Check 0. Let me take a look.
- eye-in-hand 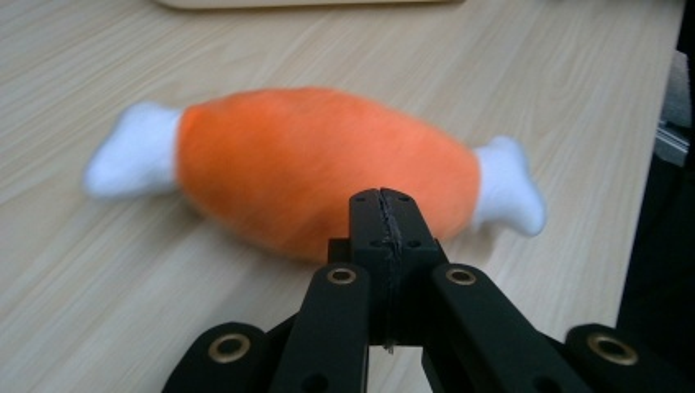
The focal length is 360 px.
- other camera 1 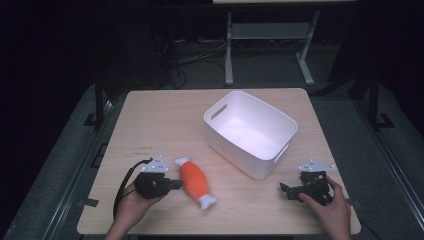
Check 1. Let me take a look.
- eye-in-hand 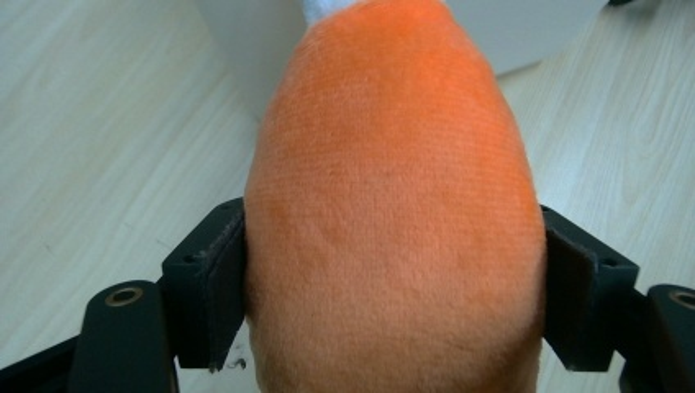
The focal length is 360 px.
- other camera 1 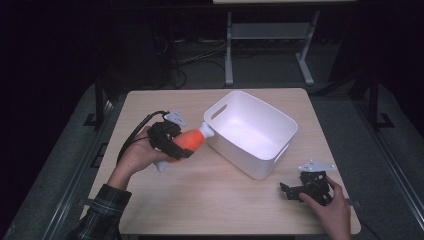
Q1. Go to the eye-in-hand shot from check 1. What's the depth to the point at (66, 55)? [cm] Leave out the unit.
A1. 27.6

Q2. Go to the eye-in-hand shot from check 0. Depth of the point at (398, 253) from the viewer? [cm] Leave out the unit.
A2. 8.0

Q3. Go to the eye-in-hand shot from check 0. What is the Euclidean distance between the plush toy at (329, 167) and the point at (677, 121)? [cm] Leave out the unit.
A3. 144.4

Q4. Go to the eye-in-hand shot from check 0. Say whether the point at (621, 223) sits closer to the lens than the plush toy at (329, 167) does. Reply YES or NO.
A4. NO

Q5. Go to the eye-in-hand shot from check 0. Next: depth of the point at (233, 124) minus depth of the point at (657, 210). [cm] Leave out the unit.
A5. -17.9

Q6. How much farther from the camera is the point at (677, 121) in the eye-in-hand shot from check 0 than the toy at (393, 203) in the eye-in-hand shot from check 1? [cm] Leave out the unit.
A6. 104.3

